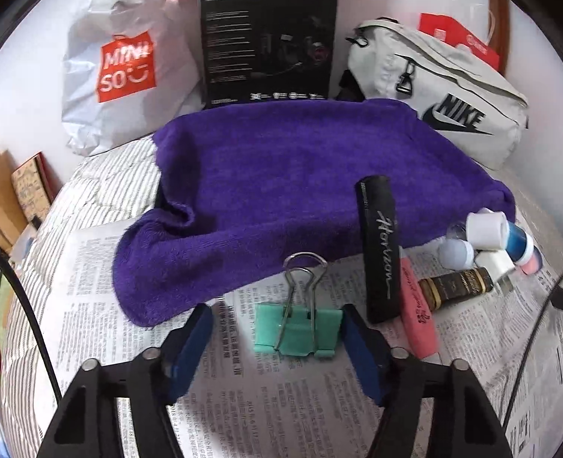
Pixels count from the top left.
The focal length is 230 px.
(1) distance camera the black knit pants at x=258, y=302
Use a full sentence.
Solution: I don't see any black knit pants in this image.
(2) Distance of the spot at x=241, y=371 from the lens? Use a full sentence.
Solution: The camera is separated from the spot at x=241, y=371 by 3.8 in.
(3) Can the camera see the mint green binder clip right now? (Y/N)
Solution: Y
(4) Does this frame include the newspaper? (Y/N)
Solution: Y
(5) the depth at the dark gold-banded tube? Use a full sentence.
Solution: Seen from the camera, the dark gold-banded tube lies at a depth of 4.7 in.
